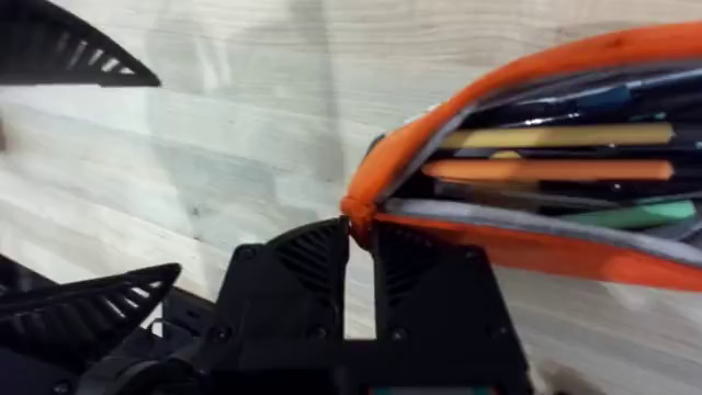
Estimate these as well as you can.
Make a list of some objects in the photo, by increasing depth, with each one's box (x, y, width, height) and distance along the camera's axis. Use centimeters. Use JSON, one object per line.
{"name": "yellow pen", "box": [441, 123, 261, 26], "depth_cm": 18.8}
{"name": "green pen", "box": [559, 200, 138, 29], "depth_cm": 19.5}
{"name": "orange pen", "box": [422, 159, 254, 22], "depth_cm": 22.3}

